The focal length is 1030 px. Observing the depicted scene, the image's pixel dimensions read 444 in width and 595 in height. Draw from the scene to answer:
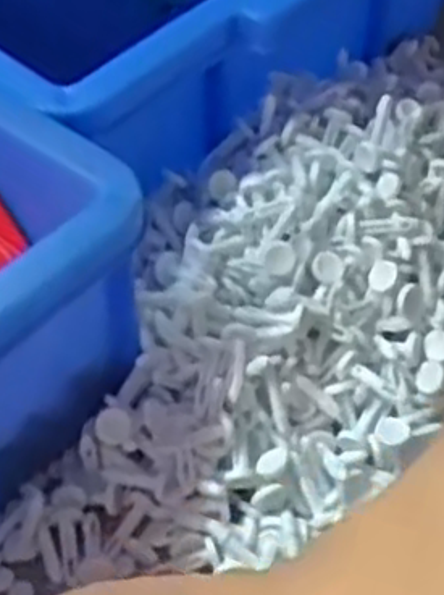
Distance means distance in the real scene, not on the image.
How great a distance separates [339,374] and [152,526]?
0.251 ft

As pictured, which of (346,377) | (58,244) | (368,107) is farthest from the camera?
(368,107)

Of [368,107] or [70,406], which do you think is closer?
[70,406]

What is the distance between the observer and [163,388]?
318 mm

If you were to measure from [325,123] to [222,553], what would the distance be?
158mm

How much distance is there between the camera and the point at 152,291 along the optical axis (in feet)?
1.093

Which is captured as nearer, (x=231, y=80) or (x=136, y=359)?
(x=136, y=359)

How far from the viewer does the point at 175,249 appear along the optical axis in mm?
343

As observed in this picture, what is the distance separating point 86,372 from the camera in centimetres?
31.5

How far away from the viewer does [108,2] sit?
0.507 meters

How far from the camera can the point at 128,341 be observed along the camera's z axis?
31.6 centimetres

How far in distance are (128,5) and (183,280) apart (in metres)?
0.217

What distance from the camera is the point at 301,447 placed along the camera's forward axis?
12.29 inches

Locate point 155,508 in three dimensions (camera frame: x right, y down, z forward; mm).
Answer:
(-20, 62, 304)

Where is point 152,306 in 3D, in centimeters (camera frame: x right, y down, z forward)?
(-2.2, 0.3, 32.4)

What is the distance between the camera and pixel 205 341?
0.309m

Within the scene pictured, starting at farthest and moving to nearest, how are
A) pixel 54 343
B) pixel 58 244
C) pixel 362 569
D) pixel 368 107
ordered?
pixel 368 107
pixel 54 343
pixel 58 244
pixel 362 569

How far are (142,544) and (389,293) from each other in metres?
0.111

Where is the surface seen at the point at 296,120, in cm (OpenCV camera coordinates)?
(2.6, -6.2, 36.2)

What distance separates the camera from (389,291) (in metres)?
0.334

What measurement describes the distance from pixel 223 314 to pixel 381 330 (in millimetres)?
54

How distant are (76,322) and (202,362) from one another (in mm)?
41

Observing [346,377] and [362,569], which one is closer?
[362,569]
